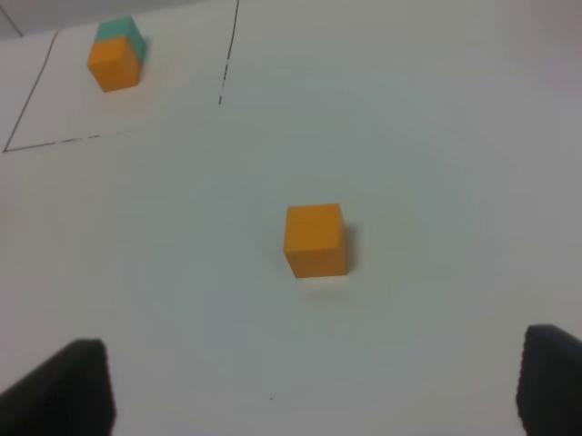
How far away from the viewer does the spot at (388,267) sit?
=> 0.402 meters
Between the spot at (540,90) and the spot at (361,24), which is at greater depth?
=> the spot at (361,24)
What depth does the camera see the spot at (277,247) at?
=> 0.438 meters
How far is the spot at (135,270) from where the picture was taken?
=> 0.461 meters
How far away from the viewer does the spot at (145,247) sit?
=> 0.473 meters
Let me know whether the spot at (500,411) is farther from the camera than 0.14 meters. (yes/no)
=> yes
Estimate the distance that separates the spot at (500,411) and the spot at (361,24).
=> 0.421 meters
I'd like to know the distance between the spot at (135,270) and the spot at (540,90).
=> 0.375 meters
